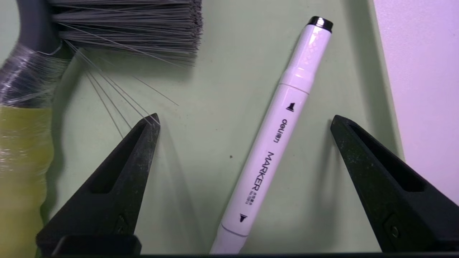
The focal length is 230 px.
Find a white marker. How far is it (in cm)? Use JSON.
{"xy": [295, 83], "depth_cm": 11.1}
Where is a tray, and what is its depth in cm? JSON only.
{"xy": [311, 220], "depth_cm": 13.4}
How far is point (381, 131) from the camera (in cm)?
12.6
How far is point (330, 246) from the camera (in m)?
0.136
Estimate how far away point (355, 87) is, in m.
0.125
